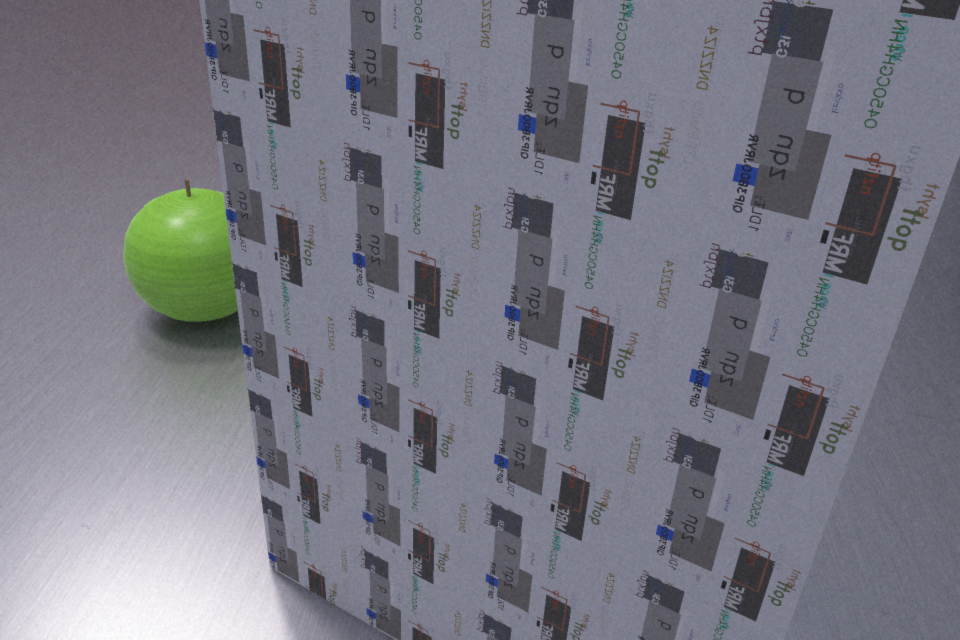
From where this photo was taken, how far away is the point at column 373, row 316, in centimetres? No need to be exact. Digits only.
=> 25
For this image, determine the depth of the point at column 522, row 117. Use centimetres. No need to be exact. Digits only.
=> 19
Figure out whether the point at column 367, row 326 or the point at column 518, row 186 is nearer the camera.
=> point at column 518, row 186
